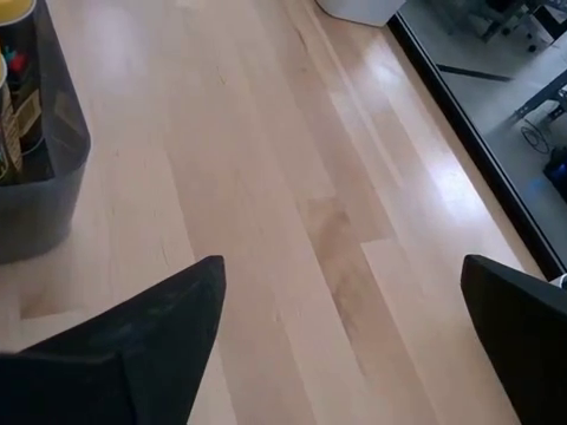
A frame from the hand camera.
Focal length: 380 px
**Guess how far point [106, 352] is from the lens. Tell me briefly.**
Approximately 5.9 cm.

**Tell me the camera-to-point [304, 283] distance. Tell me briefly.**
The depth is 28.6 cm.

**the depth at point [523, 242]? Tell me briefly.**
It's roughly 43.6 cm from the lens.

